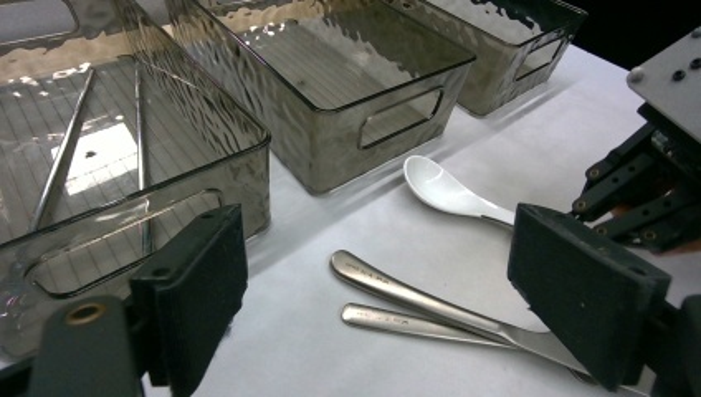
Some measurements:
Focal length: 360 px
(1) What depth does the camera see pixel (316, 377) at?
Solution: The camera is separated from pixel (316, 377) by 7.3 inches.
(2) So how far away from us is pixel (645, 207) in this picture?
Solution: The estimated depth of pixel (645, 207) from the camera is 7.7 inches.
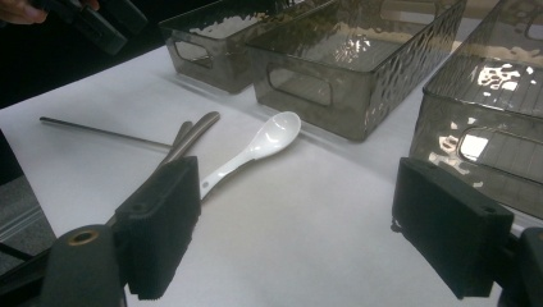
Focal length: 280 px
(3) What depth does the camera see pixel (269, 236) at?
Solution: The camera is separated from pixel (269, 236) by 8.4 inches.
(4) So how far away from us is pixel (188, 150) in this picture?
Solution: The estimated depth of pixel (188, 150) from the camera is 11.9 inches.
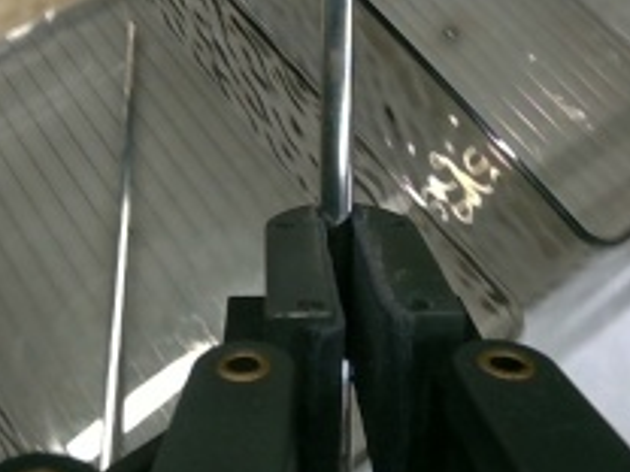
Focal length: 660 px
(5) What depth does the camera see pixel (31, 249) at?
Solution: The camera is separated from pixel (31, 249) by 10.6 inches.
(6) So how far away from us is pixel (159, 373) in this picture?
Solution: The estimated depth of pixel (159, 373) from the camera is 10.0 inches.
